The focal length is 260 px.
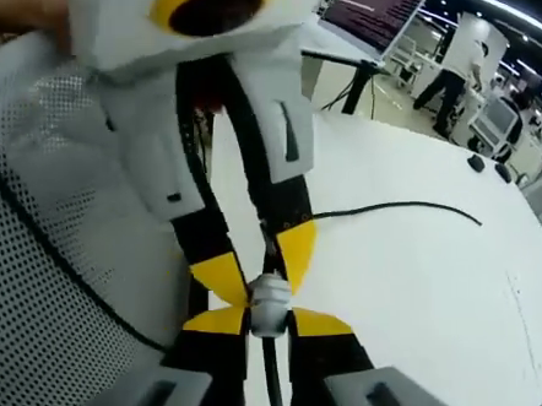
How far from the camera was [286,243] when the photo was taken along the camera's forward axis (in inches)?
4.68

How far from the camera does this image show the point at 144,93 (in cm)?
8.0

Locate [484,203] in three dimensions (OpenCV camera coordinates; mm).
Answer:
(556, 5, 505)

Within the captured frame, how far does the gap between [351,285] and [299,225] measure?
19.5cm

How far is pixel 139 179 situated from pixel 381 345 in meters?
0.277

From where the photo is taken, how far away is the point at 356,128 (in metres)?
0.534

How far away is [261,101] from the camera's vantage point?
0.098 metres

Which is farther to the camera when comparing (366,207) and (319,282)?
(366,207)

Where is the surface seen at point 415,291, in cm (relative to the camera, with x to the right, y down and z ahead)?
(18.8, 11.7, 28.8)

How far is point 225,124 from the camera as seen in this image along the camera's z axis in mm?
418

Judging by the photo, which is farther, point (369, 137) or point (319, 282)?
point (369, 137)

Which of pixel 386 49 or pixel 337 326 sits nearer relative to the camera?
pixel 337 326

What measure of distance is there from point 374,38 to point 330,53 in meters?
0.148

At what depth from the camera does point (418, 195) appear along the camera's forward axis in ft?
1.412

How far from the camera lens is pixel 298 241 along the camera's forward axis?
12.1 centimetres

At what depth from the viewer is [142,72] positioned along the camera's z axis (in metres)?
0.072

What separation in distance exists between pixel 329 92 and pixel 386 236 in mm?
1962
